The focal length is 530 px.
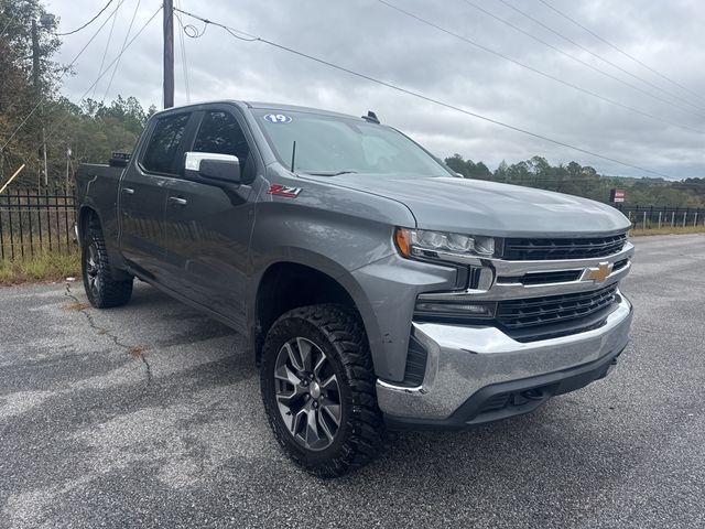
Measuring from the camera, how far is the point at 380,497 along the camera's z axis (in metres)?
2.53

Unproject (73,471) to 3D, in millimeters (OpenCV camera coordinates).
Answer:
(-1399, 1035, 2652)

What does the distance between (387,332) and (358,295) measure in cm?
22

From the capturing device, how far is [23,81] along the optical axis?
16.4m

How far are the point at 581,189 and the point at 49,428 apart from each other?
97.1 ft

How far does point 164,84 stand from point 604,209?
396 inches

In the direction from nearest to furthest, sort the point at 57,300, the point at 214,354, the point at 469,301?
the point at 469,301 < the point at 214,354 < the point at 57,300

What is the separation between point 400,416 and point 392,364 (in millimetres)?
231

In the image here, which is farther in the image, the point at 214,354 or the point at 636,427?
the point at 214,354

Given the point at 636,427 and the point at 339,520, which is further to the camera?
the point at 636,427

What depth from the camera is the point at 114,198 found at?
16.1 ft

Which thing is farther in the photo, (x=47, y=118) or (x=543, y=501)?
(x=47, y=118)

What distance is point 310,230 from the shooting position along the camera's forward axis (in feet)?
8.61

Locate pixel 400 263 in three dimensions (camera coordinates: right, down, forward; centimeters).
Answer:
(20, 0, 224)

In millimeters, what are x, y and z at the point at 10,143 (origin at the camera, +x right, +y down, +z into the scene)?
(-10158, -3582, 15719)

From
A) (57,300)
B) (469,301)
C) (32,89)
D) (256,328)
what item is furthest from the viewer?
(32,89)

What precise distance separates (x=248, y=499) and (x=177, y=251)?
6.57 ft

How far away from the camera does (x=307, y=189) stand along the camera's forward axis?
8.98 feet

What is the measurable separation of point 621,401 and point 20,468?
3.77 meters

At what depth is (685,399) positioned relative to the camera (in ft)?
12.8

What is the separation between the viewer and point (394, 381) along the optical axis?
2.25m

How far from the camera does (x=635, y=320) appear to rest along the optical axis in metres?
6.25

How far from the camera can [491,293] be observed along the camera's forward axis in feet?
7.33
